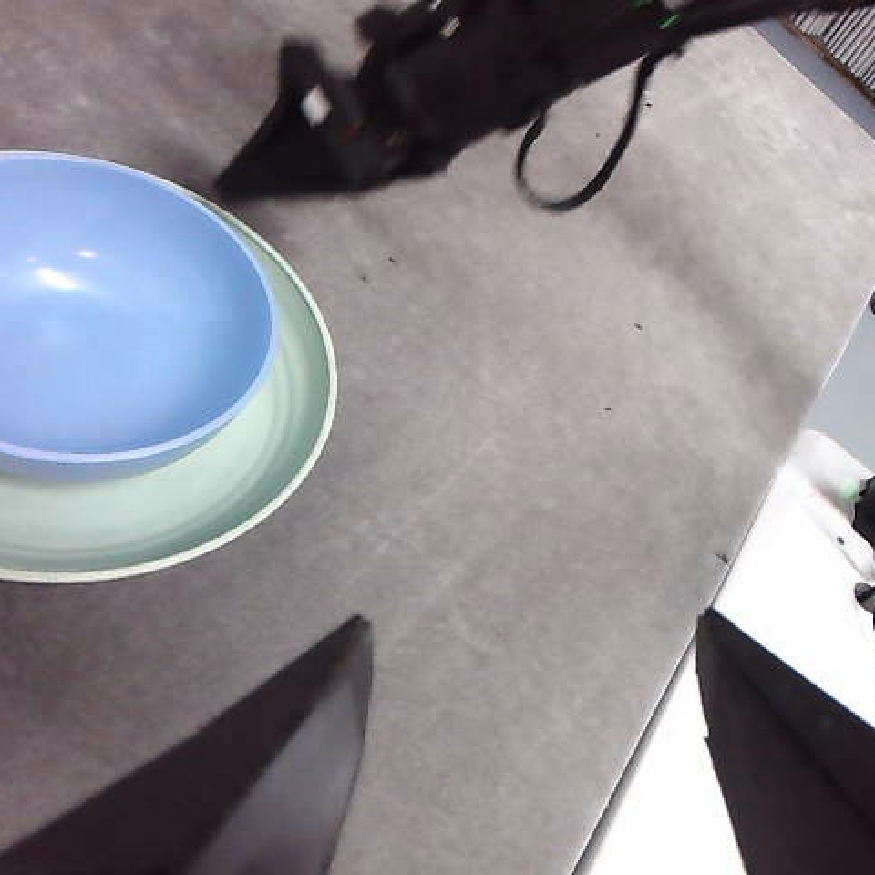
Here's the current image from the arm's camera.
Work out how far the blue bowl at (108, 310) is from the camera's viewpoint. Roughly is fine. About 35 centimetres.
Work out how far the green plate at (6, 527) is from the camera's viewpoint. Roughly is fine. About 29 centimetres.
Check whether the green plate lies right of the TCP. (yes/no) No.
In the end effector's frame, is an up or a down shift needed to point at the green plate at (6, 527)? Down.
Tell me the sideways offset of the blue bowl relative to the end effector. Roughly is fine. Left 18 centimetres.
